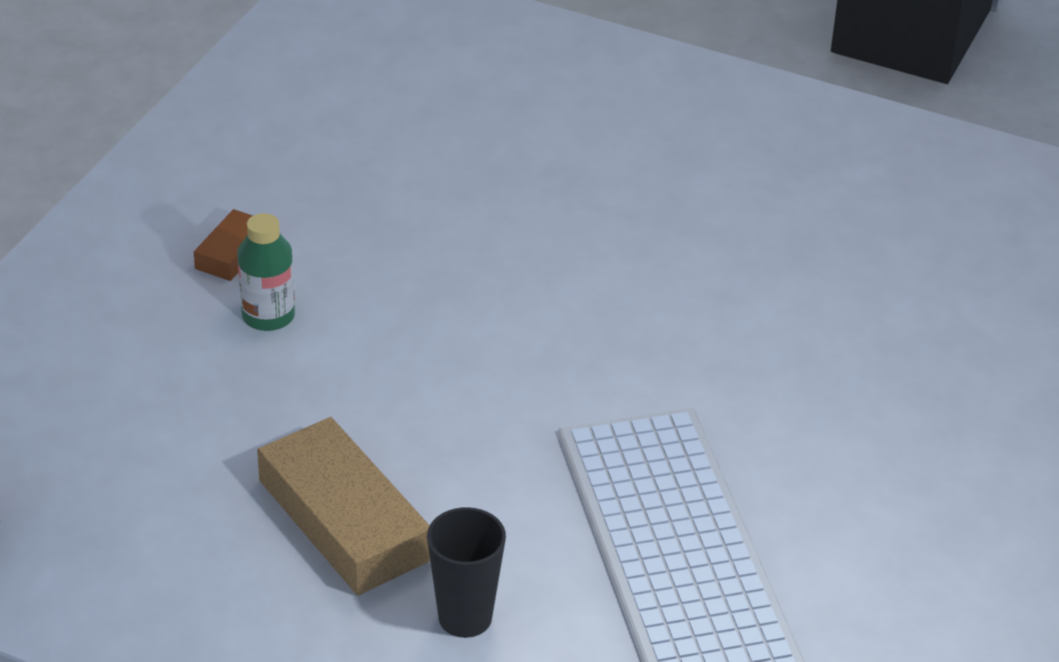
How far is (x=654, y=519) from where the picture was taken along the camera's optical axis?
212.7 cm

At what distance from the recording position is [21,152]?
3584 mm

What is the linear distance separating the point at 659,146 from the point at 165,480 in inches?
27.28

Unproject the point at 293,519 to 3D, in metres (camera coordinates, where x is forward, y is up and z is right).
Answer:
(2.135, -0.166, -0.209)

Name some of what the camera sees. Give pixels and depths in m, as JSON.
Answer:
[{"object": "bottle", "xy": [265, 275], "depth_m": 2.281}, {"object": "cup", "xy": [466, 568], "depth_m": 1.971}]

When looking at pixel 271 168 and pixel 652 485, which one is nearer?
pixel 652 485

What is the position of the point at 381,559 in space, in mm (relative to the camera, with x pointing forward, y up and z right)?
(2062, -195, -126)

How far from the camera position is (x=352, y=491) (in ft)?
6.917

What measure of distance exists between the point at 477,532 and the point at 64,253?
0.617 meters

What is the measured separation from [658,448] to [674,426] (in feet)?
0.122

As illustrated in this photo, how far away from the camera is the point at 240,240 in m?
2.393

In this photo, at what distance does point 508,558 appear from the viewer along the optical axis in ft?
6.922

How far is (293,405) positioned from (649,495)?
349 millimetres

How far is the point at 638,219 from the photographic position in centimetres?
247.0

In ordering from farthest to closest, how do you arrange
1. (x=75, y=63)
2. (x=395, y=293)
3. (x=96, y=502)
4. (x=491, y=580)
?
(x=75, y=63)
(x=395, y=293)
(x=96, y=502)
(x=491, y=580)

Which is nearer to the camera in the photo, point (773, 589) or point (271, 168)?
point (773, 589)

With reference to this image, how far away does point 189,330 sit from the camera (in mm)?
2324

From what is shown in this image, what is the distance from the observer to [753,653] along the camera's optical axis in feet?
6.607
